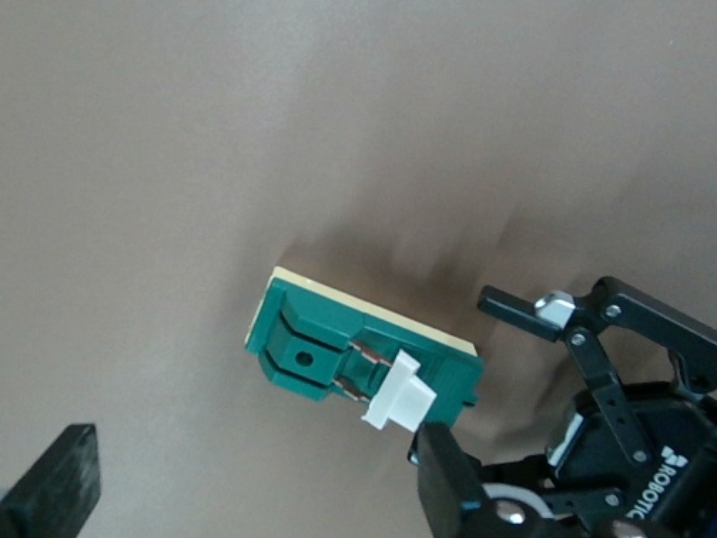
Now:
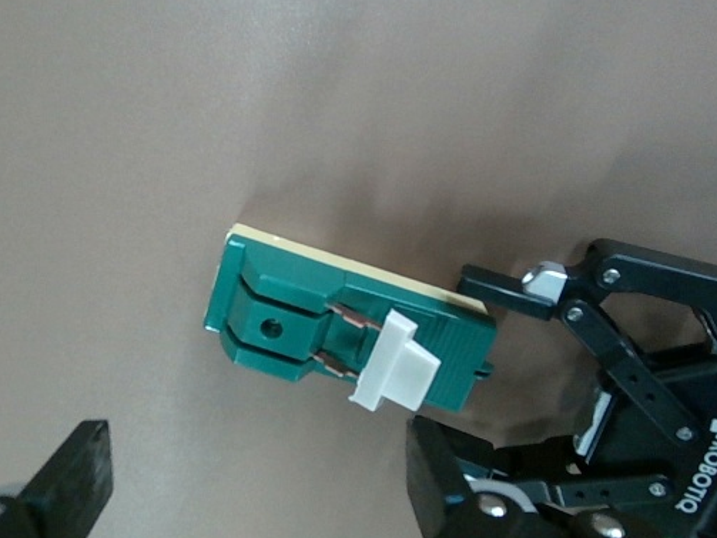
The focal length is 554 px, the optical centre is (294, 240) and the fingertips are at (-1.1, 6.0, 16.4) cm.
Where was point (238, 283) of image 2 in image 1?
[278, 319]
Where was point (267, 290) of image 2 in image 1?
[303, 328]
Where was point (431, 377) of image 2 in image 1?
[428, 406]
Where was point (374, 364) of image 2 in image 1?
[383, 393]
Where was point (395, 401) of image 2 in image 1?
[398, 422]
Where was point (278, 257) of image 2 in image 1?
[312, 300]
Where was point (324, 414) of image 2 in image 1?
[338, 425]
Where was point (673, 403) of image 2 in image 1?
[638, 428]
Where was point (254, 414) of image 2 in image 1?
[278, 421]
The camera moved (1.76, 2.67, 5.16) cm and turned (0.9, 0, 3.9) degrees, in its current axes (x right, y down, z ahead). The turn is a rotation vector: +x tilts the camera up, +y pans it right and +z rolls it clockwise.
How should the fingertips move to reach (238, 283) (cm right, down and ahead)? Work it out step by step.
Same point in image 1: (278, 319)
Lens distortion: small
Corrected for the turn = (278, 319) rotated by (-0.9, 0, -3.9) degrees = (284, 329)
Parallax in x = 284 - 238 = 46 px
Pixels from centre = 284 - 294 = -10 px
Depth = (focal length * move right - pixels from centre * move ahead) / parallax = (554 * 1.76 - (-10) * 5.16) / 46 = (975.04 - (-51.6)) / 46 = 1026.64 / 46 = 22.3 cm
Right of the camera = (x - centre x) * depth / focal length = (238 - 294) * 22.3 / 554 = -2.3 cm
Down from the camera = (y - centre y) * depth / focal length = (283 - 240) * 22.3 / 554 = 1.7 cm
From the fingertips = (right, down, depth) - fingertips = (-2.3, 1.7, 22.3) - (-1.1, 6.0, 16.4) = (-1.2, -4.3, 5.9) cm
Between the fingers? no
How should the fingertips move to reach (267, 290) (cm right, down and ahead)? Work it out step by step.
Same point in image 1: (303, 328)
Lens distortion: small
Corrected for the turn = (303, 328) rotated by (-0.9, 0, -3.9) degrees = (309, 336)
Parallax in y = 336 - 290 = 46 px
Pixels from centre = 336 - 240 = 96 px
Depth = (focal length * move down - pixels from centre * move ahead) / parallax = (554 * 2.67 - 96 * 5.16) / 46 = (1479.18 - 495.36) / 46 = 983.82 / 46 = 21.4 cm
Right of the camera = (x - centre x) * depth / focal length = (267 - 294) * 21.4 / 554 = -1.0 cm
Down from the camera = (y - centre y) * depth / focal length = (290 - 240) * 21.4 / 554 = 1.9 cm
From the fingertips = (right, down, depth) - fingertips = (-1.0, 1.9, 21.4) - (-1.1, 6.0, 16.4) = (0.1, -4.1, 5.0) cm
Between the fingers? no
